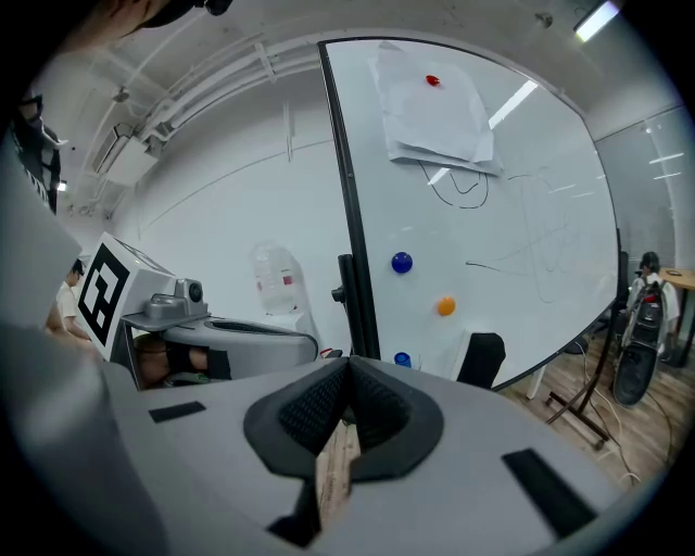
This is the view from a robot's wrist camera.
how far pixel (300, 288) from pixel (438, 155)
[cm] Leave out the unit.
114.6

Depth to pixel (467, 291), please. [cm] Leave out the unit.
22.6

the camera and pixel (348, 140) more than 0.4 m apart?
No

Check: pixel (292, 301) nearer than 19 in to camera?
No

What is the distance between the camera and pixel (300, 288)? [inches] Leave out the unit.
47.0

